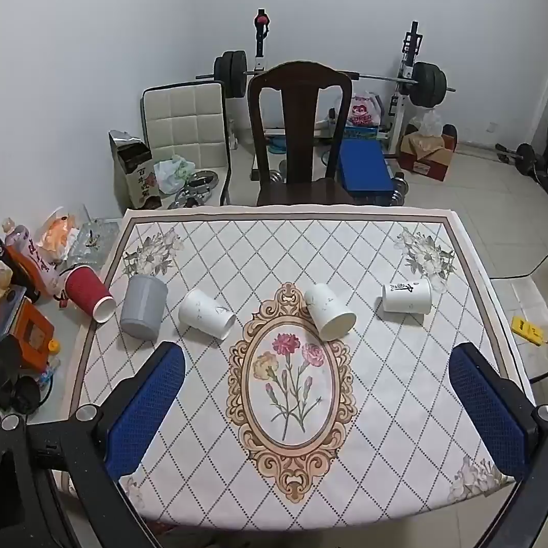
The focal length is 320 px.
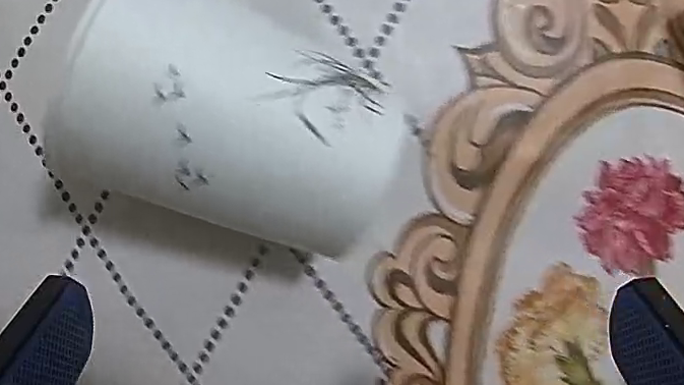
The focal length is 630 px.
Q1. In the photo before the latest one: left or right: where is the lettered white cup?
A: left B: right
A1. B

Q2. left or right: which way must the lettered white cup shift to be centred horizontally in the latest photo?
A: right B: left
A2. A

